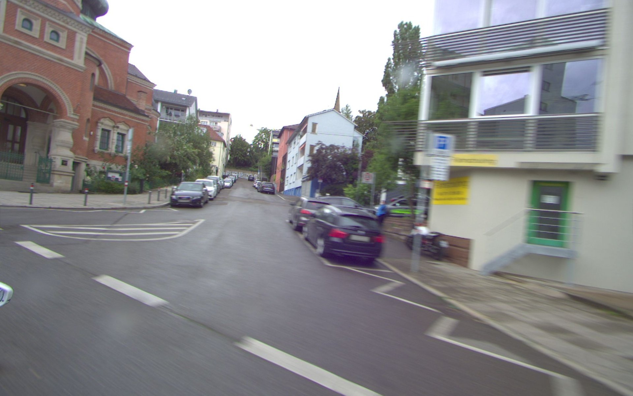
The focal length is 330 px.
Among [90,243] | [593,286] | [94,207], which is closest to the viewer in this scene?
[90,243]

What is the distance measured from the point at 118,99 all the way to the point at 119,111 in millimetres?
2597

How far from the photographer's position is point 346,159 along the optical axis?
3232cm

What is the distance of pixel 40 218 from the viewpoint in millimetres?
9362

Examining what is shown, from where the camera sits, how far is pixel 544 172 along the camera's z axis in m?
9.42

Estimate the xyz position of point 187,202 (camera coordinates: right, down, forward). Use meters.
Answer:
(-7.53, -0.23, 18.70)

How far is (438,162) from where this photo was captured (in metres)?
8.78

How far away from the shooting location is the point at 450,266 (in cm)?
1011

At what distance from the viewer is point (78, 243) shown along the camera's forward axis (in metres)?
6.82

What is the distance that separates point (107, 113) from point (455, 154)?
26792 mm

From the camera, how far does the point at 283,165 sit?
202 feet

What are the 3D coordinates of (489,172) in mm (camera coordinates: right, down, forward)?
(5346, -1044, 10127)

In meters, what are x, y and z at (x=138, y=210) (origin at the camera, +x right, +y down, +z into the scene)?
(-8.49, 0.17, 15.41)

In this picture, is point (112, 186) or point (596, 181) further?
point (112, 186)

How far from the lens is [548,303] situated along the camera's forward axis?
22.4 ft

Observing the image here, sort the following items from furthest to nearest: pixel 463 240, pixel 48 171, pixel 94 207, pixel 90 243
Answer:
pixel 48 171 → pixel 94 207 → pixel 463 240 → pixel 90 243

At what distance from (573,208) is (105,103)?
30.1 m

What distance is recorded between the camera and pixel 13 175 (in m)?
18.9

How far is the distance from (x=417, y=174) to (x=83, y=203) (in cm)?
1569

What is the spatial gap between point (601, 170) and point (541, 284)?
3.28 m

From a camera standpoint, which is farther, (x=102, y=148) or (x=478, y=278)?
(x=102, y=148)

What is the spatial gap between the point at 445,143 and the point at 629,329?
5256 millimetres

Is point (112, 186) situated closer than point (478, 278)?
No
